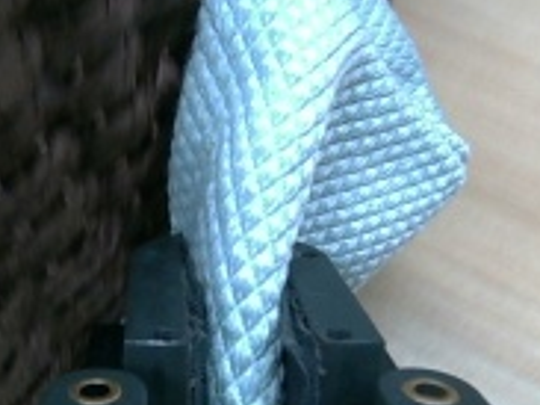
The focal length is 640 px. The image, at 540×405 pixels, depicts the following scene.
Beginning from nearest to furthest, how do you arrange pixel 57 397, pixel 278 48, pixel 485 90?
pixel 57 397
pixel 278 48
pixel 485 90

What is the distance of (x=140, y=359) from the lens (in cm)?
7.1

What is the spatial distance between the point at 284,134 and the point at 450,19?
0.152m

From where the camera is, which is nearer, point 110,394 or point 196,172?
point 110,394

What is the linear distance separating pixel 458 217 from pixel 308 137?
0.326 feet

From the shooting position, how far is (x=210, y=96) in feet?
0.308

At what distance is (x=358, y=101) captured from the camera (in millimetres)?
112

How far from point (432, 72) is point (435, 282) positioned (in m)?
0.072

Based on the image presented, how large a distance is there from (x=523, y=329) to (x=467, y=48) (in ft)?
0.306

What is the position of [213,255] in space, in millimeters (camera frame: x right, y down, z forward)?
(-8, 7, 88)

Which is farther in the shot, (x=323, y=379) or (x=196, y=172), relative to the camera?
(x=196, y=172)

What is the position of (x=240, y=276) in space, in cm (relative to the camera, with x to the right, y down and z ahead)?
(-0.4, 1.0, 8.6)

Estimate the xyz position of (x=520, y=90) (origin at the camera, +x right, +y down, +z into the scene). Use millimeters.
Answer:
(72, -32, 205)

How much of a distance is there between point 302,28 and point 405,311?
0.091 m

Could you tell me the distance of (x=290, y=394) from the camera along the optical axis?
8.1cm

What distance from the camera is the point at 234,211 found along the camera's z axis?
87 millimetres

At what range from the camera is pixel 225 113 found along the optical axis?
9.2 cm

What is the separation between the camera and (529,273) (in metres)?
0.171

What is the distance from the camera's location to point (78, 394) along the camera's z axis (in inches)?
2.58

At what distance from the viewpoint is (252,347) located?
0.083 m

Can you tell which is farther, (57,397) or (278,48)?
(278,48)

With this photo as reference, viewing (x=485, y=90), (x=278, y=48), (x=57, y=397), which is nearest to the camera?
(x=57, y=397)
